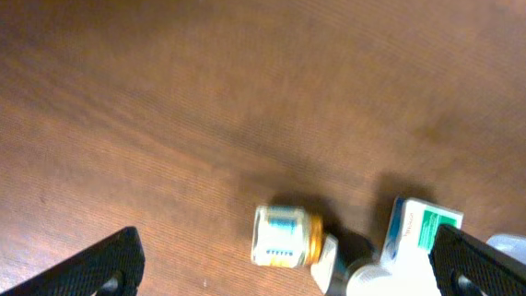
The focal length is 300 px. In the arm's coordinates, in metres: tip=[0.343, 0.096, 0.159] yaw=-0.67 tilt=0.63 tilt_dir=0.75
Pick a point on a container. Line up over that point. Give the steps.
Container: pixel (287, 233)
Going straight down, the gripper lands at: (268, 210)
Gap right in the picture ≈ 0.014 m
Gap up in the picture ≈ -0.016 m
Picture right, in the arm's axes = (cos(yaw), sin(yaw)) = (cos(-0.67), sin(-0.67)) = (0.784, -0.621)
Picture up, in the arm's axes = (-sin(yaw), cos(yaw)) = (0.621, 0.784)
Move = gap right * picture right + gap up * picture up = 0.014 * (0.784, -0.621) + (-0.016) * (0.621, 0.784) = (0.001, -0.021) m
Goal = tip + move = (0.343, 0.096) + (0.001, -0.021) = (0.344, 0.075) m
Distance to move = sqrt(0.001^2 + (-0.021)^2) = 0.021 m
Lined up to begin with (within 0.02 m)? 0.021 >= 0.02, so no
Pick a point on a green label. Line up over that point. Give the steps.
Green label: pixel (433, 219)
Going straight down, the gripper lands at: (268, 210)
Gap right in the picture ≈ 0.137 m
Gap up in the picture ≈ -0.009 m
Picture right, in the arm's axes = (cos(yaw), sin(yaw)) = (cos(-0.67), sin(-0.67)) = (0.784, -0.621)
Picture up, in the arm's axes = (-sin(yaw), cos(yaw)) = (0.621, 0.784)
Move = gap right * picture right + gap up * picture up = 0.137 * (0.784, -0.621) + (-0.009) * (0.621, 0.784) = (0.102, -0.092) m
Goal = tip + move = (0.343, 0.096) + (0.102, -0.092) = (0.445, 0.004) m
Distance to move = sqrt(0.102^2 + (-0.092)^2) = 0.137 m
Lined up to begin with (within 0.02 m)? 0.137 >= 0.02, so no
